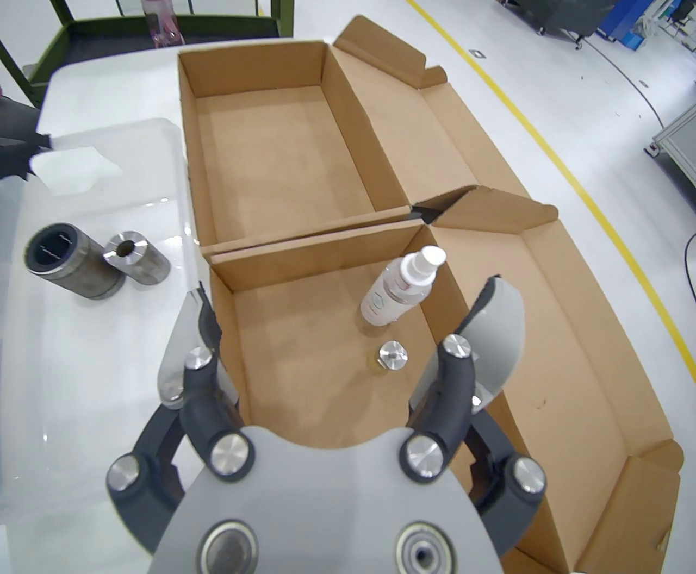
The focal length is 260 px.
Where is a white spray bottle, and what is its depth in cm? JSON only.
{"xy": [399, 294], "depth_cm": 20.1}
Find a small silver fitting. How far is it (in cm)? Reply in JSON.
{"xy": [392, 354], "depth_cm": 23.2}
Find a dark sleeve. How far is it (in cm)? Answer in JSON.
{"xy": [68, 260], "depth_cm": 21.0}
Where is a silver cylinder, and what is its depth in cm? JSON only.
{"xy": [136, 256], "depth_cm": 23.9}
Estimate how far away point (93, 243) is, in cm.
23.5
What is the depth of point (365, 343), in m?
0.28
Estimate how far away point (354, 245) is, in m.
0.27
